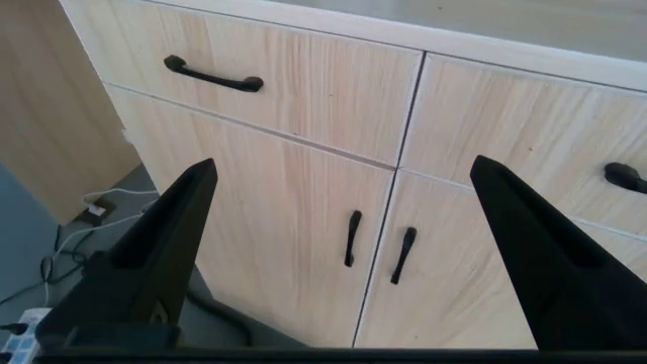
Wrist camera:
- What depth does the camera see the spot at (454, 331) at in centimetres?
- The spot at (454, 331) sits 52.9 cm from the camera.
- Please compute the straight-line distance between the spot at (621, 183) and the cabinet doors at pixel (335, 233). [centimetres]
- A string stretched from the spot at (621, 183) to the cabinet doors at pixel (335, 233) would measure 30.5 cm.
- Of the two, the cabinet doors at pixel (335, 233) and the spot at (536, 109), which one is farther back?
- When the cabinet doors at pixel (335, 233) and the spot at (536, 109) are compared by camera distance, the farther is the cabinet doors at pixel (335, 233).
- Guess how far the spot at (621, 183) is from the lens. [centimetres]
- From the viewpoint of this photo, the spot at (621, 183) is 23.7 cm away.
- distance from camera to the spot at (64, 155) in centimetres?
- The depth of the spot at (64, 155) is 118.0 cm.
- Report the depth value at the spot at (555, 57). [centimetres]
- The distance from the camera to the spot at (555, 57) is 20.8 cm.
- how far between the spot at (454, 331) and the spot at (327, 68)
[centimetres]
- The actual distance between the spot at (454, 331) and the spot at (327, 68) is close to 47.1 cm.
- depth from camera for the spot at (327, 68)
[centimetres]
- The spot at (327, 68) appears at a camera distance of 27.6 cm.
